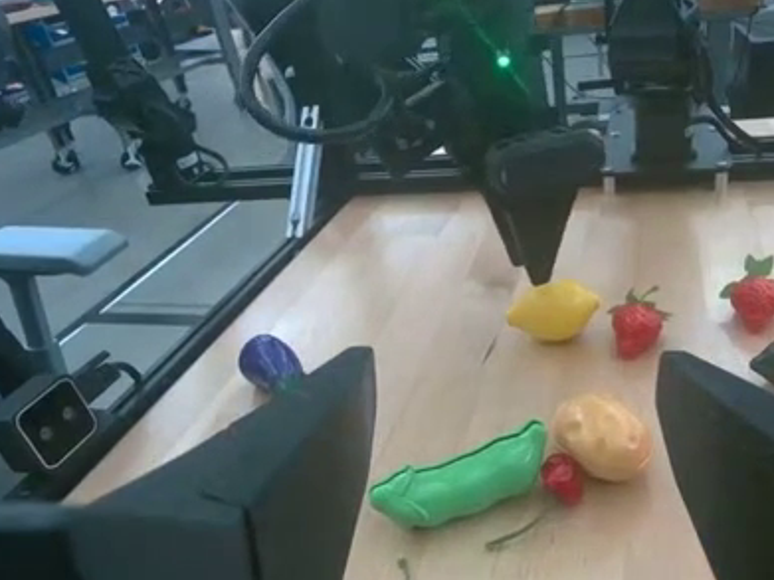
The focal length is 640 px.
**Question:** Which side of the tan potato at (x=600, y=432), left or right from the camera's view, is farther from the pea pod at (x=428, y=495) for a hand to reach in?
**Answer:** right

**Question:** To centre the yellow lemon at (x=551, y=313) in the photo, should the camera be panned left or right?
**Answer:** right

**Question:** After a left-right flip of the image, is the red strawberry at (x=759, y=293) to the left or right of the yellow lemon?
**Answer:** left

